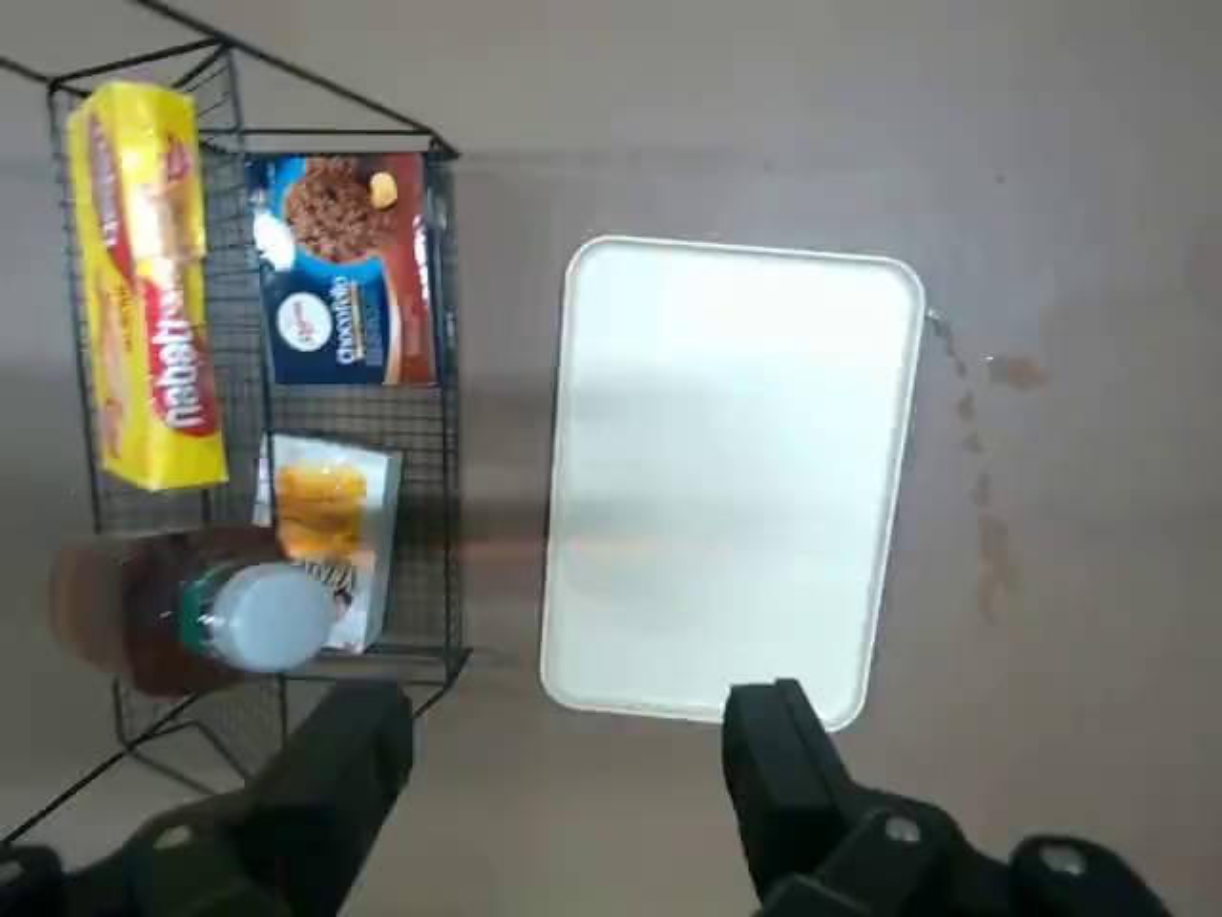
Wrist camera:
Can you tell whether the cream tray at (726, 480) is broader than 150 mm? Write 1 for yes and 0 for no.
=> 1
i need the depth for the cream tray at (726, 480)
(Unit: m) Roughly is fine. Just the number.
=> 0.58
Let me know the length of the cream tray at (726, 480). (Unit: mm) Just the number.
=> 386
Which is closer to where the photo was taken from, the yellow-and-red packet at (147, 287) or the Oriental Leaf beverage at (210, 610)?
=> Oriental Leaf beverage
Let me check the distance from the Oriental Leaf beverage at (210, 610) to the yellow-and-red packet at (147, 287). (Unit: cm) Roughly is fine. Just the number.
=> 18
